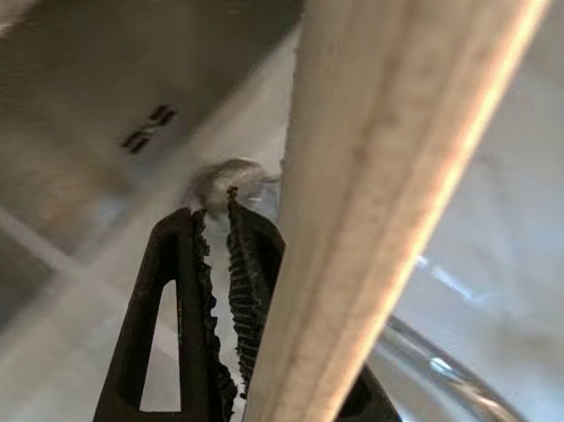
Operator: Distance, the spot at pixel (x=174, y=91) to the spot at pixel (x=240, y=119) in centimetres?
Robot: 6.1
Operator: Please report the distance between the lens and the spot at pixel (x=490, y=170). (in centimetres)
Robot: 60.3
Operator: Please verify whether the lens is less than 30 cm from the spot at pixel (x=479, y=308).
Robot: no
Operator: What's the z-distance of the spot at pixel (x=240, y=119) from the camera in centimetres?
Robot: 49.7
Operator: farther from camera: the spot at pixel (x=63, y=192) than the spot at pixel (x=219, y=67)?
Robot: no
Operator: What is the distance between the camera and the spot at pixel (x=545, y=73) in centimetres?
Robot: 65.4
